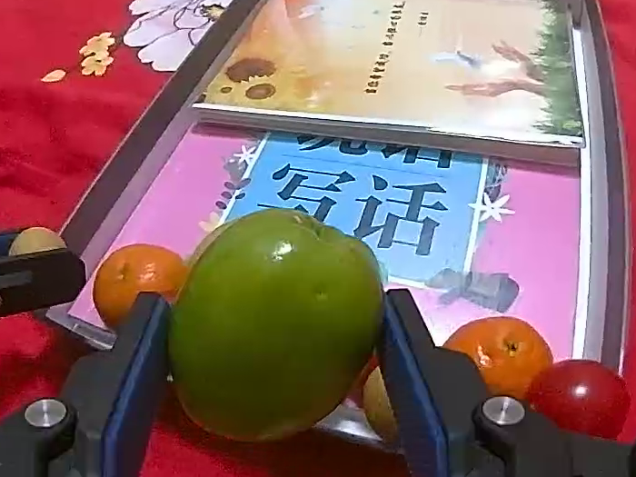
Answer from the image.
Prompt: the big green apple, width
[A] 2.5 in [B] 0.7 in [C] 1.0 in [D] 1.6 in
Response: [D]

